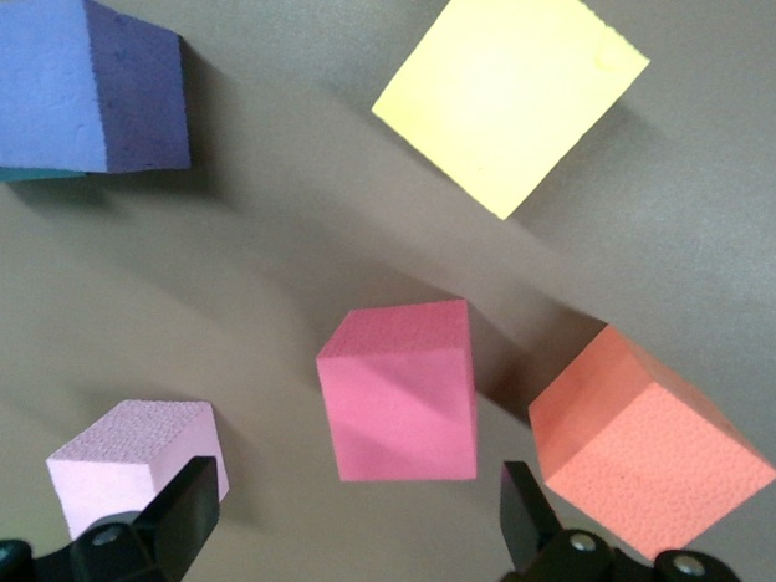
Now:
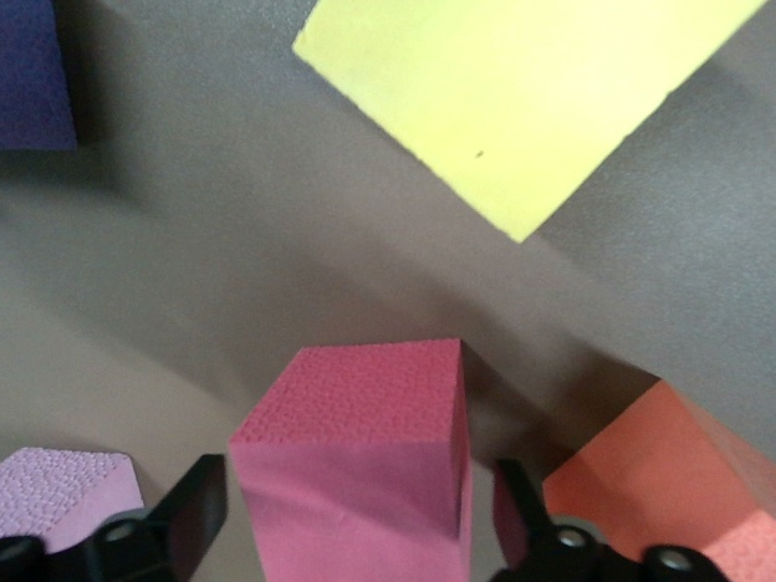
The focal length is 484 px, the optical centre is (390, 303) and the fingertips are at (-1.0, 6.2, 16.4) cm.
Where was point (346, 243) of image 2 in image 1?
[384, 233]
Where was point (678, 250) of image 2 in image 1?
[614, 232]
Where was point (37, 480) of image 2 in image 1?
[144, 419]
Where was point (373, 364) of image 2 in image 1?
[406, 316]
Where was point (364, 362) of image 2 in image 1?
[399, 315]
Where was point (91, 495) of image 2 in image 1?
[187, 429]
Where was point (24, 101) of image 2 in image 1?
[154, 133]
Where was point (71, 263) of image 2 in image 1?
[177, 251]
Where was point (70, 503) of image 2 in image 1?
[171, 436]
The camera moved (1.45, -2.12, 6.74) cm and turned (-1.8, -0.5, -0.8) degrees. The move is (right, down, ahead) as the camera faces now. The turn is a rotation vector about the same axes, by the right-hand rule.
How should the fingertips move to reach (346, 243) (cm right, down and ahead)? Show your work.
Same point in image 1: (384, 233)
Lens distortion: small
Without the rotation = (384, 233) rotated by (1.8, 0.5, 0.8) degrees = (389, 217)
Parallax in x = 389 - 346 = 43 px
Pixels from centre = 389 - 390 = -1 px
Depth = (focal length * move right - pixels from centre * move ahead) / parallax = (484 * 1.45 - (-1) * 6.74) / 43 = (701.8 - (-6.74)) / 43 = 708.54 / 43 = 16.5 cm
Right of the camera = (x - centre x) * depth / focal length = (346 - 390) * 16.5 / 484 = -1.5 cm
Down from the camera = (y - centre y) * depth / focal length = (243 - 303) * 16.5 / 484 = -2.0 cm
Offset = (right, down, depth) - fingertips = (-1.5, -2.0, 16.5) - (-1.0, 6.2, 16.4) = (-0.5, -8.2, 0.1) cm
Would the fingertips close on that exact spot? no
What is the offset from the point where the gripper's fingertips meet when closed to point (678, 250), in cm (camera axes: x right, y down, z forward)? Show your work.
Same point in image 1: (614, 232)
Lens distortion: small
Without the rotation = (614, 232) rotated by (1.8, 0.5, 0.8) degrees = (621, 219)
Parallax in x = 621 - 678 = -57 px
Pixels from centre = 621 - 390 = 231 px
Depth = (focal length * move right - pixels from centre * move ahead) / parallax = (484 * 1.45 - 231 * 6.74) / (-57) = (701.8 - 1556.94) / (-57) = -855.14 / (-57) = 15.0 cm
Right of the camera = (x - centre x) * depth / focal length = (678 - 390) * 15.0 / 484 = 8.9 cm
Down from the camera = (y - centre y) * depth / focal length = (250 - 303) * 15.0 / 484 = -1.6 cm
Offset = (right, down, depth) - fingertips = (8.9, -1.6, 15.0) - (-1.0, 6.2, 16.4) = (9.9, -7.8, -1.4) cm
Would the fingertips close on that exact spot? no
